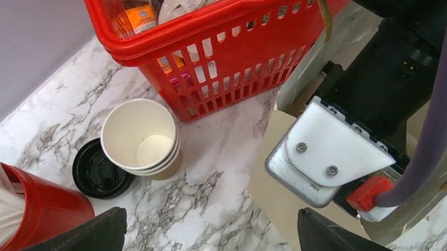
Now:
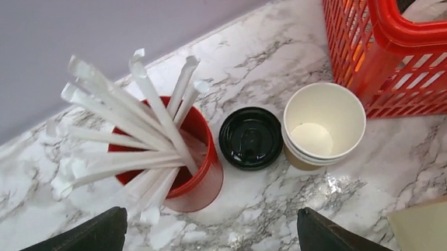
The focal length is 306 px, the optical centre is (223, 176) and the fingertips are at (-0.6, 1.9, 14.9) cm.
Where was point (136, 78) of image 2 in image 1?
out of view
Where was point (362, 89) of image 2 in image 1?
[166, 95]
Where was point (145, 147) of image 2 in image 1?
out of view
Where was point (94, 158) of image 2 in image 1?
out of view
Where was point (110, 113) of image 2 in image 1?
out of view
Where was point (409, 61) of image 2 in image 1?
[169, 64]
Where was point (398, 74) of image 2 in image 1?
[174, 76]
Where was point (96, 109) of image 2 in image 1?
out of view
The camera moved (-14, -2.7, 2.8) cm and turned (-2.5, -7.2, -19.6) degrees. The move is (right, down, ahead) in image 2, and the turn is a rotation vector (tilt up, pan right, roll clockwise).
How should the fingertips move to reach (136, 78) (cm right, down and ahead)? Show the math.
In image 1: out of view, so can't triangulate
Estimated depth: about 27.9 cm
Right of the camera = (x - centre x) * depth / focal length = (136 - 223) * 27.9 / 306 = -7.9 cm
Down from the camera = (y - centre y) * depth / focal length = (78 - 176) * 27.9 / 306 = -8.9 cm
Offset = (right, down, depth) - fingertips = (-7.9, -8.9, 27.9) - (-0.6, 1.9, 14.9) = (-7.3, -10.8, 13.0) cm
Would the fingertips close on that exact spot? no
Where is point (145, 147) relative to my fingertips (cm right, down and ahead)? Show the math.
In image 1: out of view, so can't triangulate
Estimated depth: about 33.6 cm
Right of the camera = (x - centre x) * depth / focal length = (145 - 223) * 33.6 / 306 = -8.6 cm
Down from the camera = (y - centre y) * depth / focal length = (147 - 176) * 33.6 / 306 = -3.2 cm
Offset = (right, down, depth) - fingertips = (-8.6, -3.2, 33.6) - (-0.6, 1.9, 14.9) = (-8.0, -5.1, 18.7) cm
Would the fingertips close on that exact spot? no
